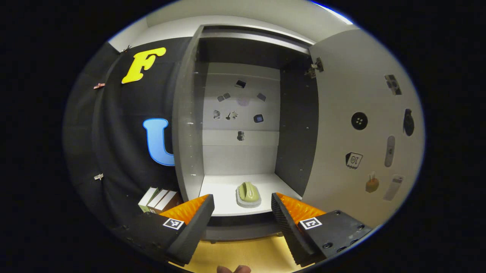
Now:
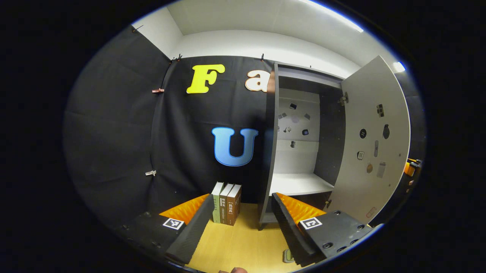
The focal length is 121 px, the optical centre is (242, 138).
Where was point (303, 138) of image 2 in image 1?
[256, 126]
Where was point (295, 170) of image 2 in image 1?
[248, 170]
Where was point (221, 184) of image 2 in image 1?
[153, 190]
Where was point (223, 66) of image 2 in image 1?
[165, 49]
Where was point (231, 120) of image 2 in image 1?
[164, 109]
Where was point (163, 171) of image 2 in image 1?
[110, 174]
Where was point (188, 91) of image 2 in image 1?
[123, 81]
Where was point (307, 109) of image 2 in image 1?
[261, 87]
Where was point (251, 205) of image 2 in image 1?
hidden
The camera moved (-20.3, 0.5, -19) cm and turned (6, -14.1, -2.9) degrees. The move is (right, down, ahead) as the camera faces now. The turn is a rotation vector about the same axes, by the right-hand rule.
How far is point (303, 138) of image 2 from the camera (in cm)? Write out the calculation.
In image 1: (256, 126)
Lens distortion: too large to triangulate
Depth by eye ≈ 73.2 cm
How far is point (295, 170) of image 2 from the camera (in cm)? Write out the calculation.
In image 1: (248, 170)
Lens distortion: too large to triangulate
Depth by eye ≈ 73.1 cm
